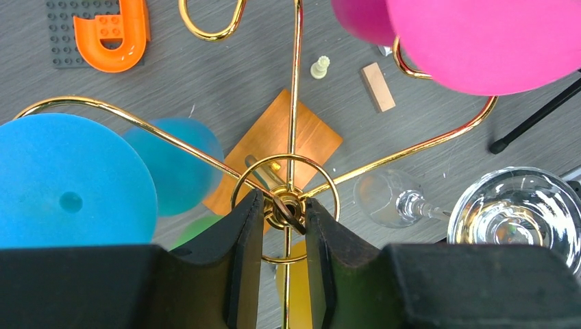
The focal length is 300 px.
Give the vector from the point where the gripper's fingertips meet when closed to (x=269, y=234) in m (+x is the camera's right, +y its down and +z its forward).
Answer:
(-0.030, 0.093, 0.327)

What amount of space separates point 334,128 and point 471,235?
34.9 centimetres

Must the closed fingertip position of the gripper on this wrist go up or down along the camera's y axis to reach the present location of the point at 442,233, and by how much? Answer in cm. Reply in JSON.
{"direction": "down", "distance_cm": 9.7}

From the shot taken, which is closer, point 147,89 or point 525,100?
point 147,89

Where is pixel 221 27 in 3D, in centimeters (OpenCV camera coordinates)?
(-10.6, -21.1, 45.2)

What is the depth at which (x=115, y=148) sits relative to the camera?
0.119 meters

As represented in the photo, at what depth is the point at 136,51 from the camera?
421 mm

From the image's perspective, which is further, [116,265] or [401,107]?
[401,107]

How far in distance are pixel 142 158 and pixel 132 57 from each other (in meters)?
0.311

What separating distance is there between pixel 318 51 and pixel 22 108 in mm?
456

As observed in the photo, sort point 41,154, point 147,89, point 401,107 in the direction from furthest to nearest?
point 401,107, point 147,89, point 41,154

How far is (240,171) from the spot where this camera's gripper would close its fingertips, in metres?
0.308

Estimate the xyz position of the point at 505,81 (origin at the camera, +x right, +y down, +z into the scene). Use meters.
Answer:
(0.066, -0.026, 0.089)

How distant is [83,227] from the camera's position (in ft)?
0.410

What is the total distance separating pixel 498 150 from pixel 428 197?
0.136 meters

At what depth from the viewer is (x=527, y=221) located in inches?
5.50

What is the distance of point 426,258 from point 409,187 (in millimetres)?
490

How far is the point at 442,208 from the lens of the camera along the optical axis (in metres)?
0.494

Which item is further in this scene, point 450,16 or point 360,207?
point 360,207

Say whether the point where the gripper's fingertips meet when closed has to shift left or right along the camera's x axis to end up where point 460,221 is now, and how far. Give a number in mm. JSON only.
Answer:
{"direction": "right", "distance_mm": 82}

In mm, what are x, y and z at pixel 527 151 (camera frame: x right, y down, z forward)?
(406, -24, 501)

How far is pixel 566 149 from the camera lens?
0.507 meters

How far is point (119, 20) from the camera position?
1.361 ft

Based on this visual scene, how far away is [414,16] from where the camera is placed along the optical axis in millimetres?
84

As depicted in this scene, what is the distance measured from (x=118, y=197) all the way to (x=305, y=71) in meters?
0.391

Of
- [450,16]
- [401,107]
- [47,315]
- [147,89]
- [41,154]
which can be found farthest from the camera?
[401,107]

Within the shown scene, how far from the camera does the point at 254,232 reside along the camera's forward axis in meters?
0.100
